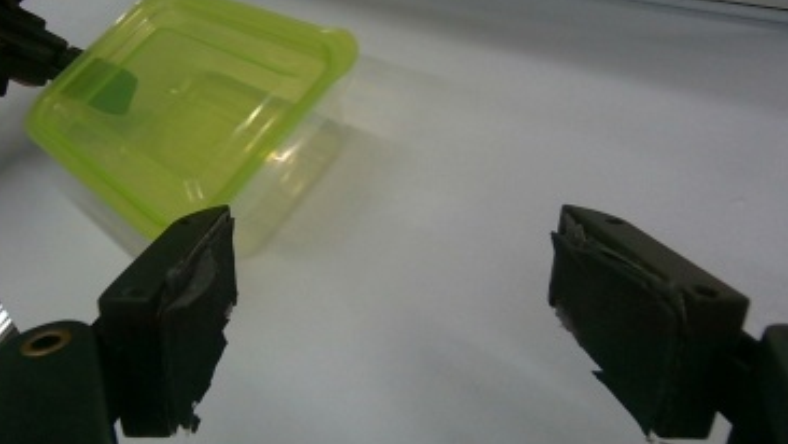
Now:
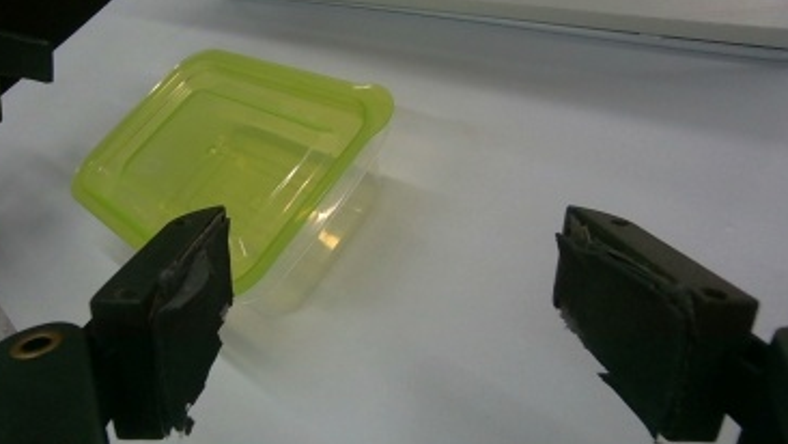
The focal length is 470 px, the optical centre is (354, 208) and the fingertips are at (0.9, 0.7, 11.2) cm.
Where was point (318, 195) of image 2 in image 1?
[276, 140]
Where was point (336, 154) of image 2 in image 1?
[296, 99]
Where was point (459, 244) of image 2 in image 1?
[425, 199]
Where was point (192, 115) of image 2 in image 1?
[155, 53]
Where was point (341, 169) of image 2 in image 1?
[300, 114]
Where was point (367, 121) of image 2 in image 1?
[329, 67]
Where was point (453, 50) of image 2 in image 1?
out of view
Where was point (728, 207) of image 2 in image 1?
[732, 181]
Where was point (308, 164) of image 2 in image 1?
[269, 109]
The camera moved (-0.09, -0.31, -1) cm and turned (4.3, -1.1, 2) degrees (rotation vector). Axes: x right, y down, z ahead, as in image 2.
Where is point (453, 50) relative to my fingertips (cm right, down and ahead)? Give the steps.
Same point in image 1: out of view, so can't triangulate
Depth ≈ 27.3 cm
Right of the camera = (x - centre x) * depth / focal length = (453 - 354) * 27.3 / 470 = 5.8 cm
Down from the camera = (y - centre y) * depth / focal length = (50 - 208) * 27.3 / 470 = -9.2 cm
From the fingertips = (right, down, depth) - fingertips = (5.8, -9.2, 27.3) - (0.9, 0.7, 11.2) = (4.9, -9.9, 16.1) cm
If I closed now, would that point be between the fingertips? no
